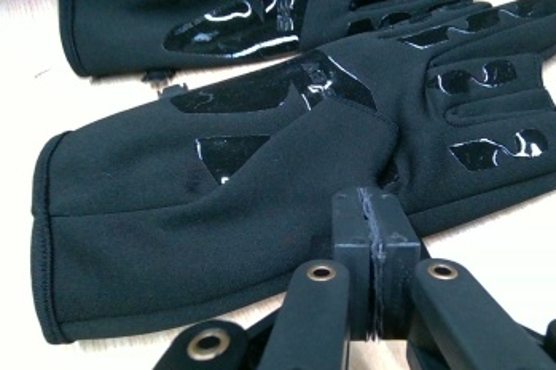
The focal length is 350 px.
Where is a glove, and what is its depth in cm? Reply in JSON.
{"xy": [184, 192], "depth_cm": 12.5}
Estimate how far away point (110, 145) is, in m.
0.133
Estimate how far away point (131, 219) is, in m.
0.115
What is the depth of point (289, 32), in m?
0.190
